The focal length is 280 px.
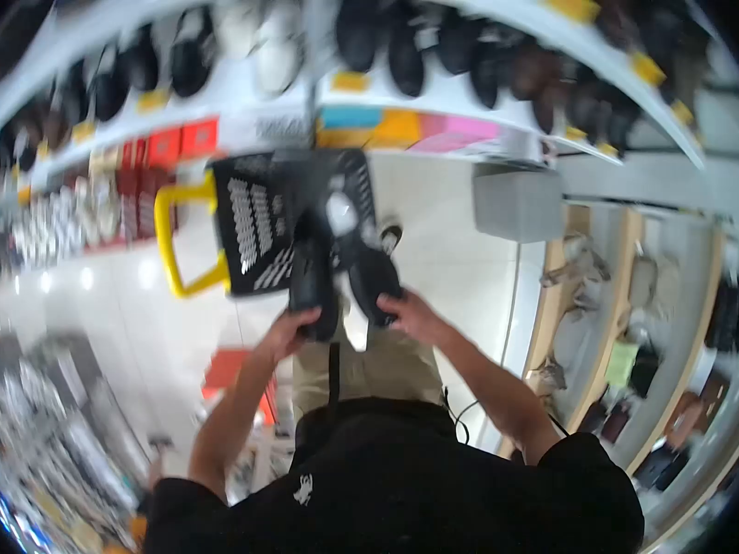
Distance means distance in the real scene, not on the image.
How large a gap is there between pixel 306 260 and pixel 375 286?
14.1 centimetres

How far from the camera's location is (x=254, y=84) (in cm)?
46.3

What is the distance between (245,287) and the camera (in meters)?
0.757

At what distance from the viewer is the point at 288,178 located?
1123 millimetres

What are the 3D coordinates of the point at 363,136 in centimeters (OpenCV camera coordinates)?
(-1.8, -48.0, 88.6)

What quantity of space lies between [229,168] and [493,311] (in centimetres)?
155.3

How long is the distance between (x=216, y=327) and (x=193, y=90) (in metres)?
1.165

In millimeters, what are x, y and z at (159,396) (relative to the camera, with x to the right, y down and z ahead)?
(-1251, 732, 1238)

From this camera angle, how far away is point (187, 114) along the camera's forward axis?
0.738 metres

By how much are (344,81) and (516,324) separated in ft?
5.100

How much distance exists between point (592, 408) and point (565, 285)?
67.5 centimetres

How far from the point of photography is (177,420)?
4.158 ft

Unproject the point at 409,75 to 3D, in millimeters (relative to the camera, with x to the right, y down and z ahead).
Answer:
(92, -438, 499)

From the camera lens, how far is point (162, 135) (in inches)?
29.80

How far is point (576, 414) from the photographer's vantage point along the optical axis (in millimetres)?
975

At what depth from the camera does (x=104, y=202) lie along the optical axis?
0.608 meters

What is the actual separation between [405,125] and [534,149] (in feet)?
2.067

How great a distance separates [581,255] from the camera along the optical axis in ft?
3.842
